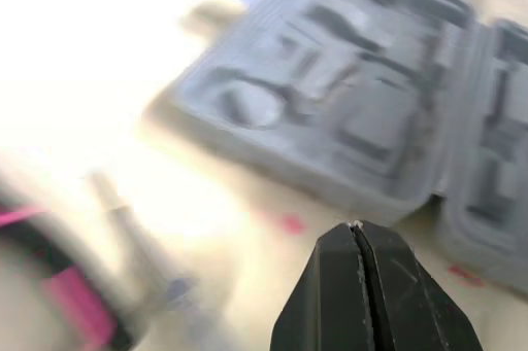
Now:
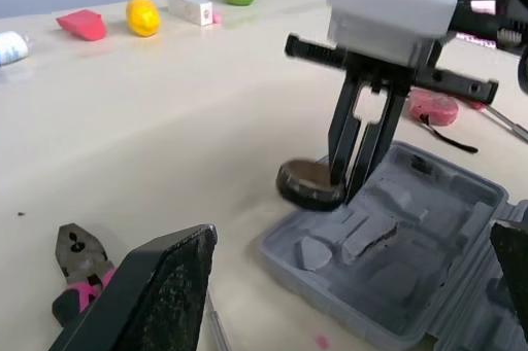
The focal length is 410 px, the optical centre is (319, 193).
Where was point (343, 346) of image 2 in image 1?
[323, 224]
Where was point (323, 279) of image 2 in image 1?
[279, 137]
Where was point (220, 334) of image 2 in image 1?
[142, 242]
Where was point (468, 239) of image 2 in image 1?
[446, 69]
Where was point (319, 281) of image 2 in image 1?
[274, 141]
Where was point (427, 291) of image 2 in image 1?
[411, 139]
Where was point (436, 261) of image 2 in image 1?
[414, 100]
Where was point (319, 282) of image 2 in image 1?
[274, 142]
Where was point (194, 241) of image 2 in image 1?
on the gripper
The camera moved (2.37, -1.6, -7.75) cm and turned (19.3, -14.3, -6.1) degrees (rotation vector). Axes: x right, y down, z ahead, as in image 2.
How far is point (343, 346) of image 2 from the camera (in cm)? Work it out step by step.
Same point in image 1: (323, 224)
Lens distortion: small
Corrected for the turn = (323, 224) rotated by (-19.3, 14.3, 6.1) degrees = (422, 383)
Shift in x = 422 - 343 = 79 px
Pixels from centre = 422 - 319 = 103 px
Depth = (focal length * move right - pixels from centre * move ahead) / shift = (410 * 2.37 - 103 * (-7.75)) / 79 = (971.7 - (-798.25)) / 79 = 1769.95 / 79 = 22.4 cm
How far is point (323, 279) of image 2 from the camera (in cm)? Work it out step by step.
Same point in image 1: (279, 137)
Lens distortion: small
Corrected for the turn = (279, 137) rotated by (-19.3, 14.3, 6.1) degrees = (382, 279)
Shift in x = 382 - 323 = 59 px
Pixels from centre = 382 - 319 = 63 px
Depth = (focal length * move right - pixels from centre * move ahead) / shift = (410 * 2.37 - 63 * (-7.75)) / 59 = (971.7 - (-488.25)) / 59 = 1459.95 / 59 = 24.7 cm
